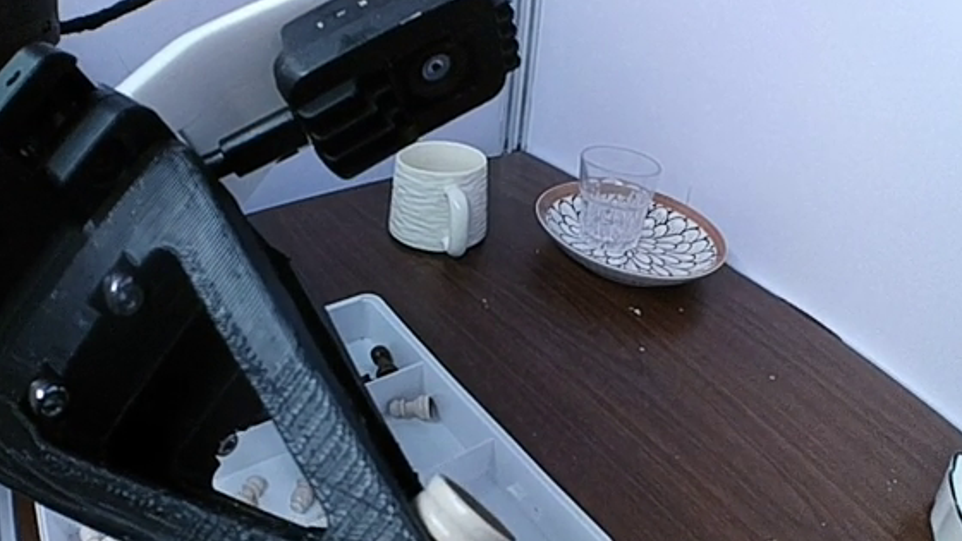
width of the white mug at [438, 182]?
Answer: ~94mm
